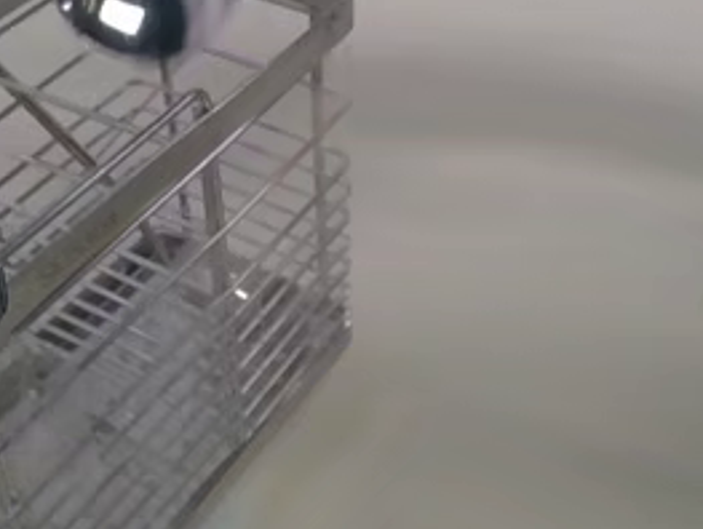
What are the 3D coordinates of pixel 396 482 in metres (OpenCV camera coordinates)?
(0.013, 0.065, 0.320)

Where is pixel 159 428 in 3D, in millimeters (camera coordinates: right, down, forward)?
(-55, 47, 300)

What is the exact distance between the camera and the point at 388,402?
341 mm

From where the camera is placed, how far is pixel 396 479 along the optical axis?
1.050 feet

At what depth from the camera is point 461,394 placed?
343 millimetres

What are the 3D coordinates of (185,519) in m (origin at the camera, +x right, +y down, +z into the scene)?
(-0.049, 0.075, 0.312)

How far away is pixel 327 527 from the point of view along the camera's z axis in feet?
1.01

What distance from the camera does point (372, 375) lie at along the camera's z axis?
348 millimetres

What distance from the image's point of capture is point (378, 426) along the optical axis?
335mm

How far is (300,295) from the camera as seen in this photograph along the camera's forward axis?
0.34 m

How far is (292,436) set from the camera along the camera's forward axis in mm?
332

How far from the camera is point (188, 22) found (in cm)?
22.6
